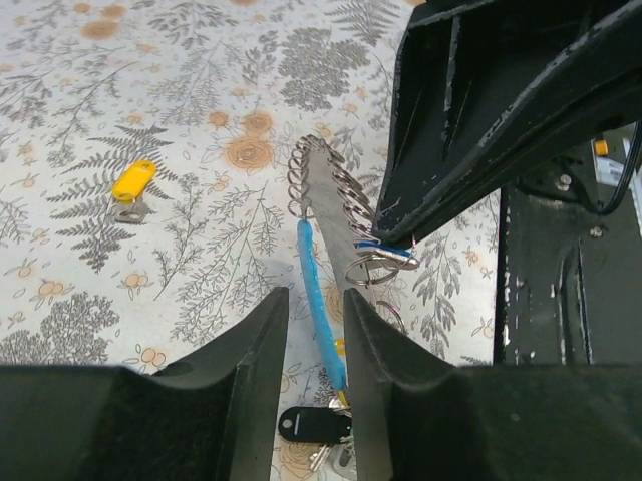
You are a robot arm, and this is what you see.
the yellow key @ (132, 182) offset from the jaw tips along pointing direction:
17 cm
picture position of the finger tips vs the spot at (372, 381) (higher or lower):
higher
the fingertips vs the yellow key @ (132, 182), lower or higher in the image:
lower
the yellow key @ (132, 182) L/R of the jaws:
left
